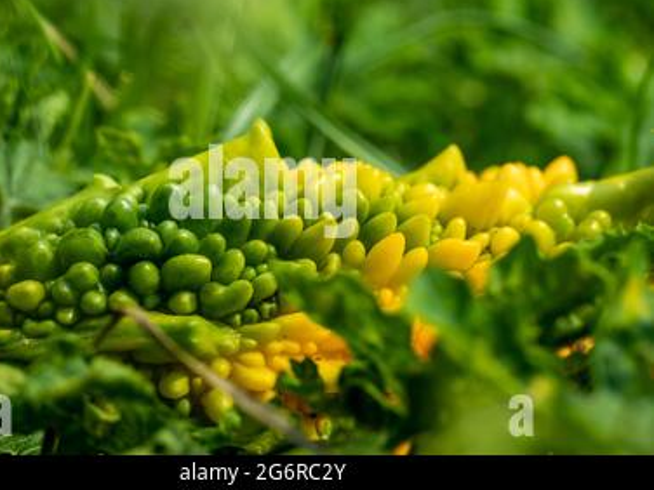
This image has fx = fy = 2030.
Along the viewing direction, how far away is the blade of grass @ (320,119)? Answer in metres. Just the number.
0.408
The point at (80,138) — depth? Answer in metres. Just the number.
0.407
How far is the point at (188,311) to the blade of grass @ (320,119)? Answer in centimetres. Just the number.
10.6
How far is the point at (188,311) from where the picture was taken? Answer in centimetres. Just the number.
31.0
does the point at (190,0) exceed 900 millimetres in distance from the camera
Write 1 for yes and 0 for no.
0
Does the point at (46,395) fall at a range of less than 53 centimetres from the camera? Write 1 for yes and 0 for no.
1
